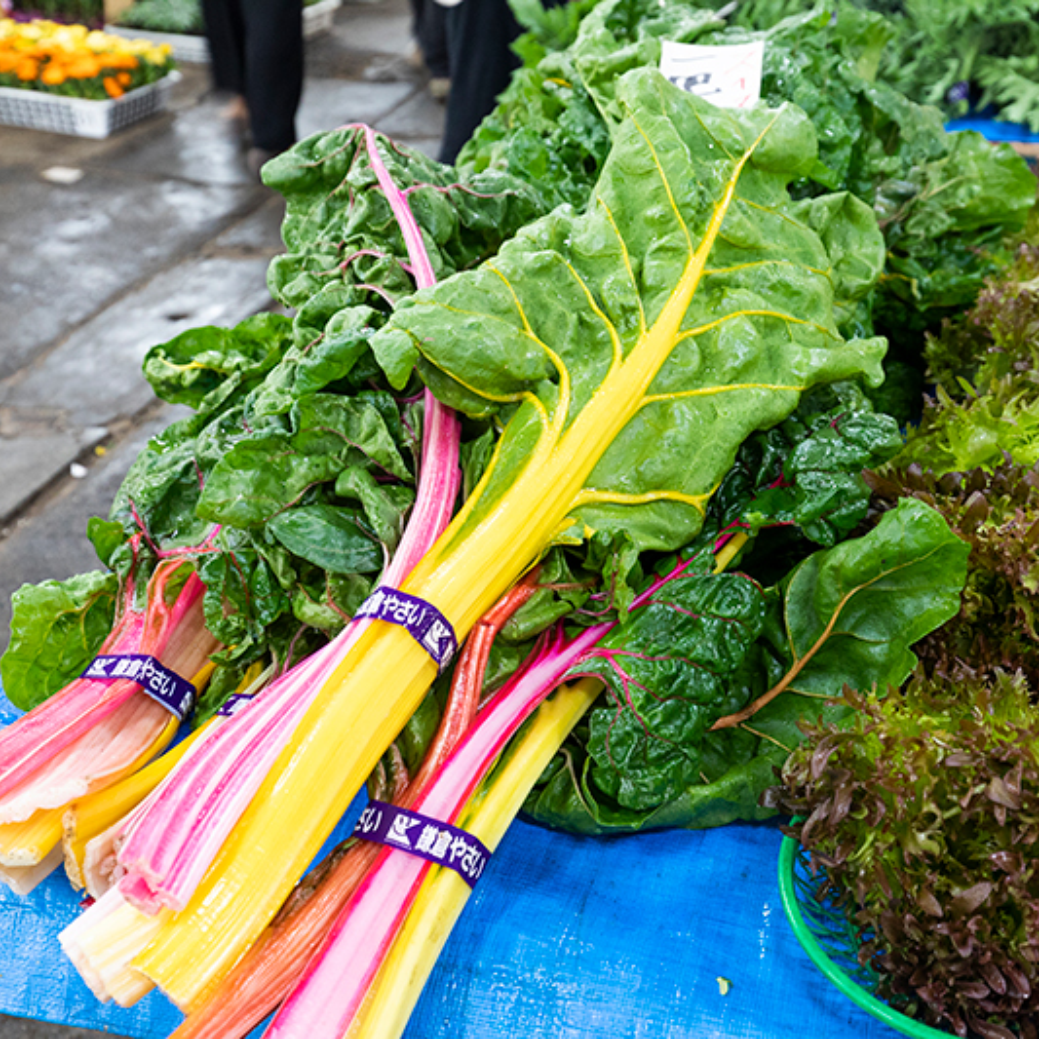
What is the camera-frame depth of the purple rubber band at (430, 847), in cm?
69.4
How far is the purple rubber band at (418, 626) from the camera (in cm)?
71.1
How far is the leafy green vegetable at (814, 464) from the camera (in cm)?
78.1
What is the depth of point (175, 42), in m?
3.522
